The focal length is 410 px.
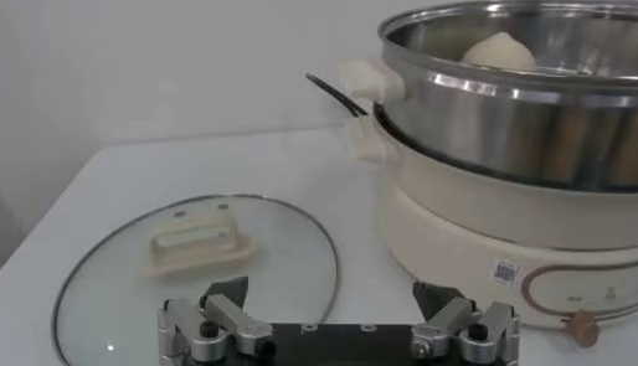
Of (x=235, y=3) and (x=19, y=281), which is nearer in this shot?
(x=19, y=281)

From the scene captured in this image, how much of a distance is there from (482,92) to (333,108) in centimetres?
43.1

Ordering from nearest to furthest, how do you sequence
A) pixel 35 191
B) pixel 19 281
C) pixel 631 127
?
1. pixel 631 127
2. pixel 19 281
3. pixel 35 191

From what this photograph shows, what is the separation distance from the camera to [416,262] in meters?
0.370

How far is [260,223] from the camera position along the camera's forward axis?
1.577 feet

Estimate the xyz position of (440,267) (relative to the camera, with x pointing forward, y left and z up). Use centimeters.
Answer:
(34.9, -10.3, -7.2)

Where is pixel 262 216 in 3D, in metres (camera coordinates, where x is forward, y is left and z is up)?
(0.492, 0.068, -0.041)

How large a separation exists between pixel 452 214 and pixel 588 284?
0.358ft

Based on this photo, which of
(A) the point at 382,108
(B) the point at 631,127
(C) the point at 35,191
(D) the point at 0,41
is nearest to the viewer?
(B) the point at 631,127

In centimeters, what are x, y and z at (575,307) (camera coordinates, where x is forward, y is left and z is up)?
(31.1, -19.5, -9.4)

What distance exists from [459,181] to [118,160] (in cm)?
53.9

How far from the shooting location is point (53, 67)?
60.7 cm

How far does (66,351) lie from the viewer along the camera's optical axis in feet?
1.108

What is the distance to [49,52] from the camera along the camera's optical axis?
59.5cm

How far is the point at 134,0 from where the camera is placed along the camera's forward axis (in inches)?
22.53

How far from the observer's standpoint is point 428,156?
12.09 inches

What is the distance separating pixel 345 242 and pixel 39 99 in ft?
1.763

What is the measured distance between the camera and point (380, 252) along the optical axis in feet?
1.425

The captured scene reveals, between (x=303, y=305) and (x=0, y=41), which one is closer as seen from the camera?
(x=303, y=305)

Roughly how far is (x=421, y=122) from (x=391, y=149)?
0.136ft

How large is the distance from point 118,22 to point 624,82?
60.8 cm

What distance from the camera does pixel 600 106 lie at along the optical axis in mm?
237

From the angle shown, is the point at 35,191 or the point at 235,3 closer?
the point at 235,3
